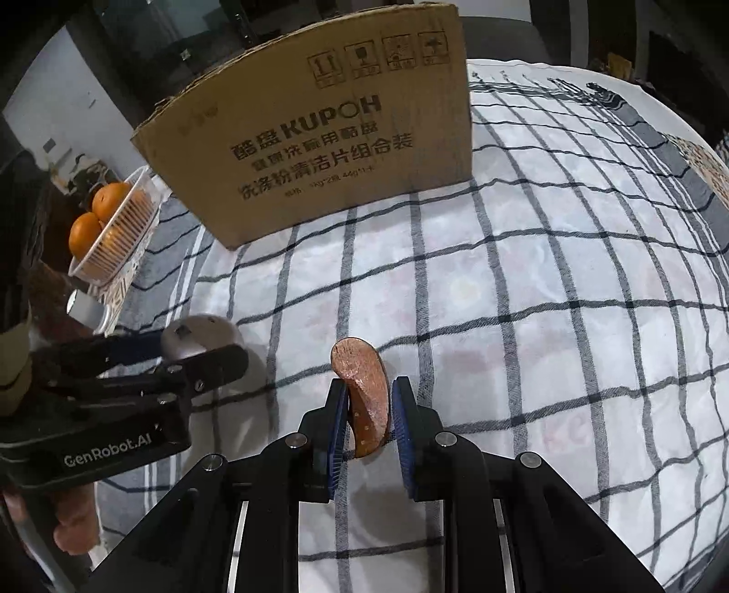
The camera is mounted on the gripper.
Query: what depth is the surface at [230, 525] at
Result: The depth is 0.053 m.
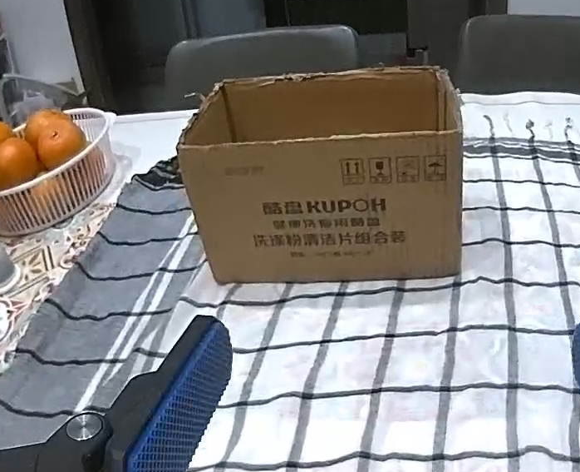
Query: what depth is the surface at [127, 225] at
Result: The depth is 0.610 m.
